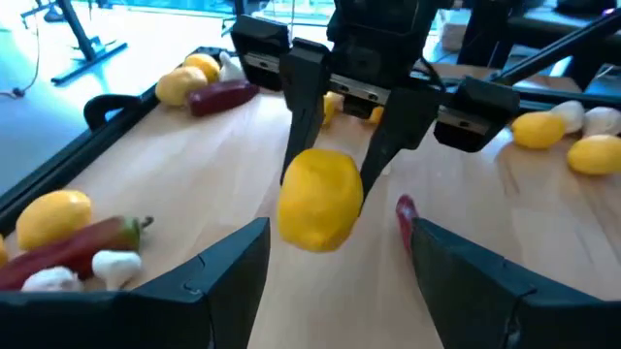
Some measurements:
Q: After rotating the image a quarter turn to the right, would the lemon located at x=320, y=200 sit above or below the pepper located at x=113, y=234?
A: below
Q: Which side of the lemon needs a block so the pepper located at x=113, y=234 can't slide sideways into it, left or right, from the camera's view?
A: left
